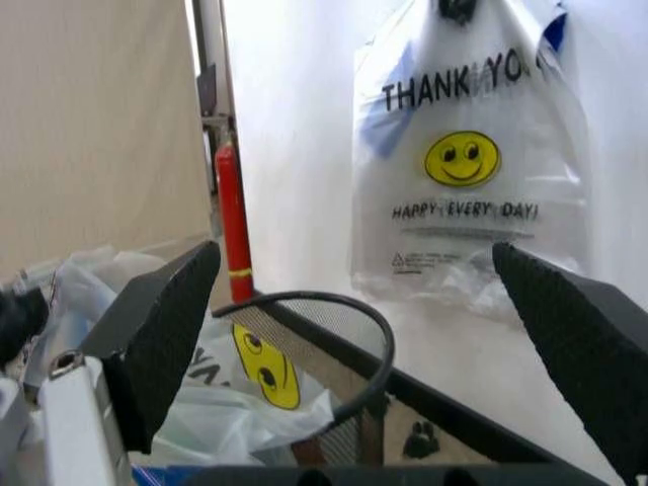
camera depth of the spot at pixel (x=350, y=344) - 15.8 in.
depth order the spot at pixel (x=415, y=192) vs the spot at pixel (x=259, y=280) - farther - The spot at pixel (x=259, y=280).
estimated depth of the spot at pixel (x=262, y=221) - 40.8 in.
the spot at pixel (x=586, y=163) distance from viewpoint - 13.7 in.
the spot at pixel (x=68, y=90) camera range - 72.2 in.
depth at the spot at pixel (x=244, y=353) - 12.9 in.
